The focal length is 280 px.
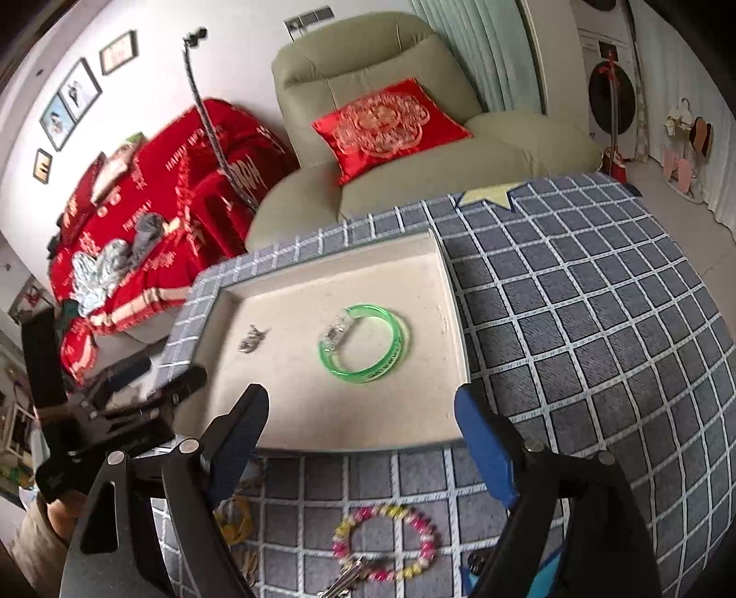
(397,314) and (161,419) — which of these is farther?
(397,314)

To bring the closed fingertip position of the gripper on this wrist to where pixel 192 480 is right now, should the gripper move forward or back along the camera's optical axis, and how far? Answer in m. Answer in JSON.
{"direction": "back", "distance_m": 0.073}

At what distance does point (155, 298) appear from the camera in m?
0.954

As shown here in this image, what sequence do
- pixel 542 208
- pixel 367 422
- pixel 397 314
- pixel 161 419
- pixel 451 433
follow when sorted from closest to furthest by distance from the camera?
pixel 161 419 < pixel 451 433 < pixel 367 422 < pixel 397 314 < pixel 542 208

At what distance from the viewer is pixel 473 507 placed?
0.485ft

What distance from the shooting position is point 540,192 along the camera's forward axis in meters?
0.308

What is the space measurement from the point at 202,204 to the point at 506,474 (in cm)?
94.0

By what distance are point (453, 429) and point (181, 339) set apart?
40.3 centimetres

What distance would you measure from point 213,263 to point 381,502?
0.912 m

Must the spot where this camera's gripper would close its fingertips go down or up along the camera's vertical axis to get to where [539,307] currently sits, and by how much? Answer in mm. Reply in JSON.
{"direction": "up", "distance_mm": 42}

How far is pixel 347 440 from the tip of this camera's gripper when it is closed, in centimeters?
10.4

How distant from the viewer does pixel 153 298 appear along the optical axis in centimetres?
95.2

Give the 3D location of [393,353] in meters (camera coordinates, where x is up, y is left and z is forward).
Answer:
(-0.033, -0.027, 0.230)

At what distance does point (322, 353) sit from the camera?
0.253 m

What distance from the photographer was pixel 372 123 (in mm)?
723

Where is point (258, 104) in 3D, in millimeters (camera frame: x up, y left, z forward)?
(1162, 564, 1177)

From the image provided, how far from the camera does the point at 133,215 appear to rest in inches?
48.22

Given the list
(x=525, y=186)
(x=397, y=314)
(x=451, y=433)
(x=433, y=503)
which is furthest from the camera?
(x=525, y=186)

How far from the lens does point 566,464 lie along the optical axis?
59 mm

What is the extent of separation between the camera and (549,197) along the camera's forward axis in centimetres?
29.7

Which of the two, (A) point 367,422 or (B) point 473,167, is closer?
(A) point 367,422

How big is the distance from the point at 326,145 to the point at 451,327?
3.131 ft

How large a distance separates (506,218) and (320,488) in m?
0.347

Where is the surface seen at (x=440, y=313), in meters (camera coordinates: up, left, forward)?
(0.000, -0.073, 0.253)

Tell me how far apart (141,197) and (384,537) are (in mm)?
1858

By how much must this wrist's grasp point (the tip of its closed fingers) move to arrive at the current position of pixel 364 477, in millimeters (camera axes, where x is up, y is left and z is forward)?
(-86, -2, 59)

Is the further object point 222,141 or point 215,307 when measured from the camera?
point 222,141
